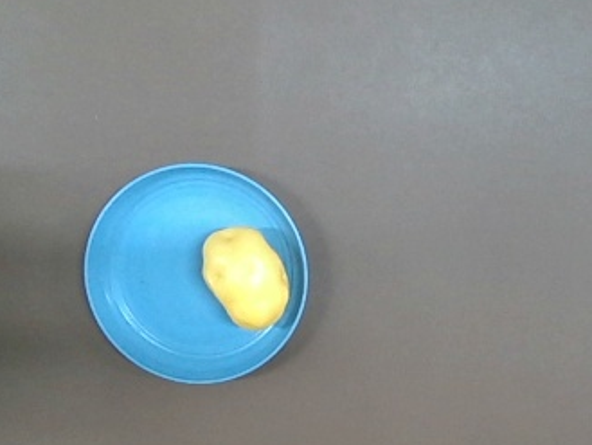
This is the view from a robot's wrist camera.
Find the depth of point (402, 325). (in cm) 64.2
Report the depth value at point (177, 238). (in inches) 25.2
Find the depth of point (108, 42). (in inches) 24.9
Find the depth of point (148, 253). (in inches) 25.3
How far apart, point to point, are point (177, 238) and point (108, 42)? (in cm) 18.1
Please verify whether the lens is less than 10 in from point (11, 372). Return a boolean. False
